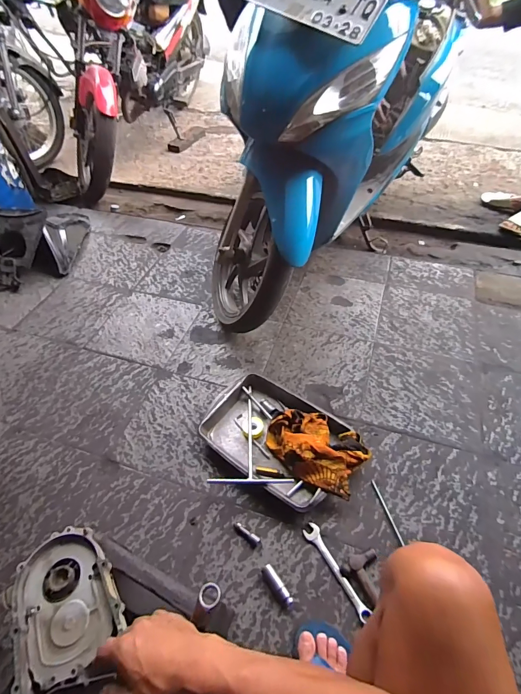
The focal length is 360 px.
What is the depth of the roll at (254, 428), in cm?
94.3
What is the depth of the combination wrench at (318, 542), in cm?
73.5
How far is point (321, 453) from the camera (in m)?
0.84
